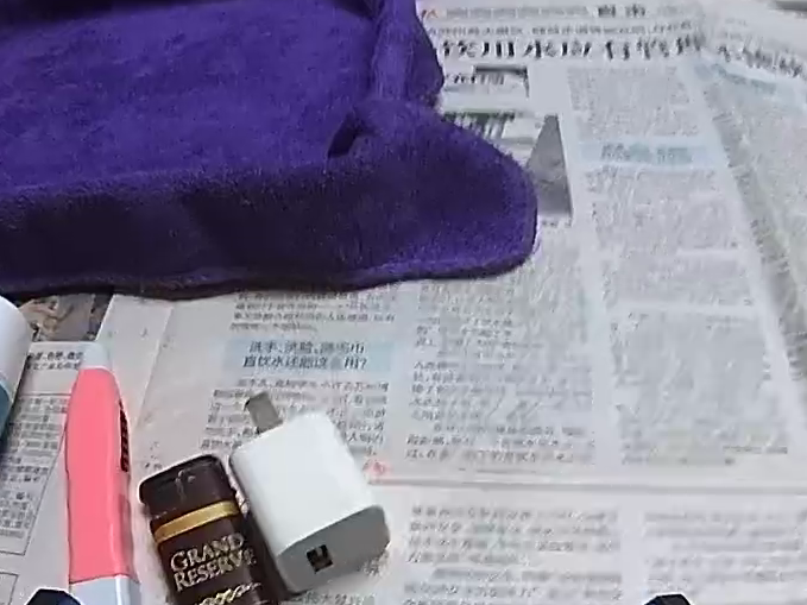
**Question:** Which way, left or right, should you tell someone standing behind the camera and facing the same way to turn so the purple towel @ column 189, row 118 is straight ahead?
**Answer:** left

**Question:** If you covered the left half of this photo with your hand, would most of the purple towel @ column 189, row 118 still be visible?
**Answer:** no

